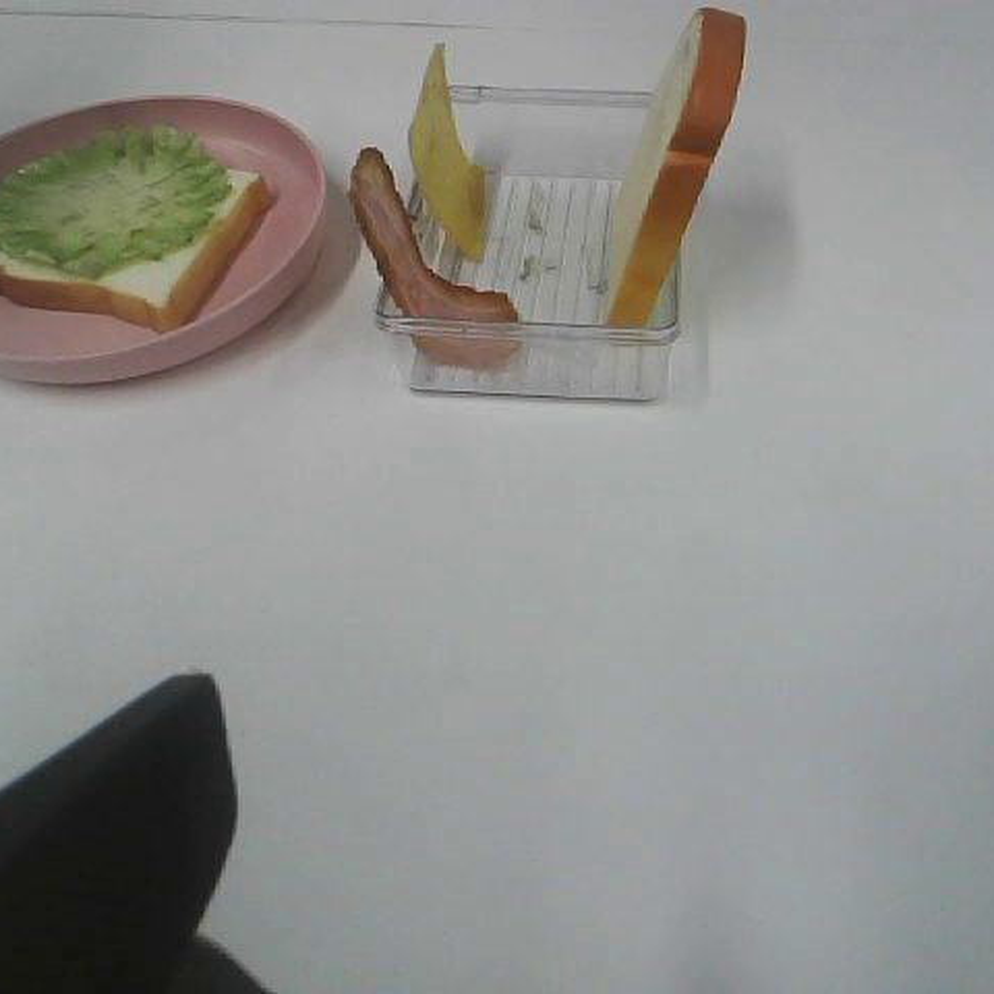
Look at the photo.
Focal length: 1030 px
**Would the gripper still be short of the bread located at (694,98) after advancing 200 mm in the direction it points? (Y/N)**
Y

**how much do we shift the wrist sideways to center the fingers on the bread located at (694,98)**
For the bread located at (694,98): 4.2 cm right.

